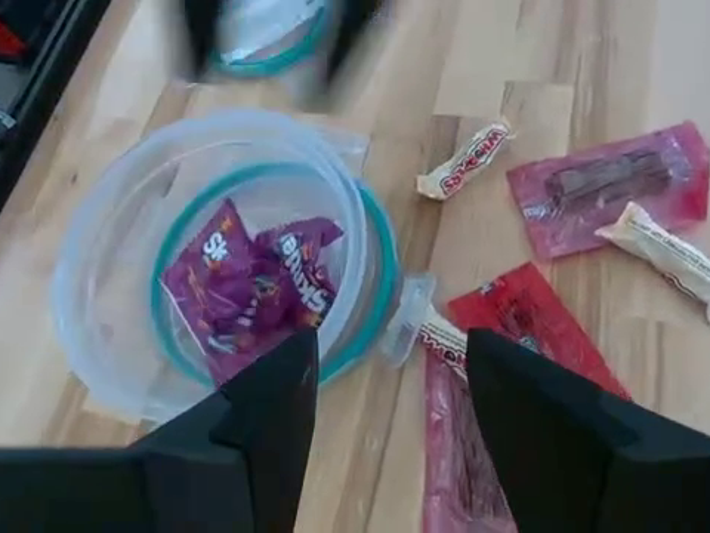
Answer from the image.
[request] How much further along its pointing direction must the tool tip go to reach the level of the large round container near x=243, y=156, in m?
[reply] Roughly 0.255m.
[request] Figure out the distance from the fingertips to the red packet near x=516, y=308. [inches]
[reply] Roughly 7.3in.
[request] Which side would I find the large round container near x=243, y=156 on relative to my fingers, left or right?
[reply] Left.
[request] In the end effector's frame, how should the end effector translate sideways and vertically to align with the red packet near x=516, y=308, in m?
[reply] Right 0.083m; down 0.060m.
